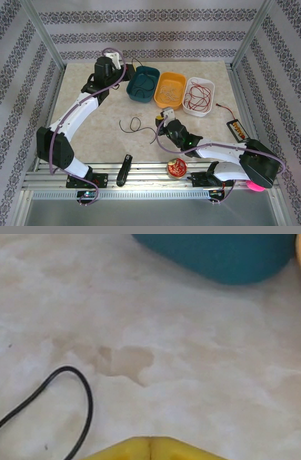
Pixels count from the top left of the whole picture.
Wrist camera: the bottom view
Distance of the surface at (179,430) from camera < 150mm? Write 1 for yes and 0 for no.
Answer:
0
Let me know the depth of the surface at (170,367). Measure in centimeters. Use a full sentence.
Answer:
In camera coordinates, the surface at (170,367) has a depth of 27.9cm.
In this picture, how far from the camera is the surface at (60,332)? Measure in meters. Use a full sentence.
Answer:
From where the picture was taken, the surface at (60,332) is about 0.313m away.
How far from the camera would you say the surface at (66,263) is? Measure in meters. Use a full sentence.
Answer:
From where the picture was taken, the surface at (66,263) is about 0.357m away.
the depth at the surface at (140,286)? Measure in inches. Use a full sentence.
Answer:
Relative to the camera, the surface at (140,286) sits at a depth of 12.8in.
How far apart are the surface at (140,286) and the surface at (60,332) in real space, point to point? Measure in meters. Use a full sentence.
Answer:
The real-world distance between the surface at (140,286) and the surface at (60,332) is approximately 0.068m.
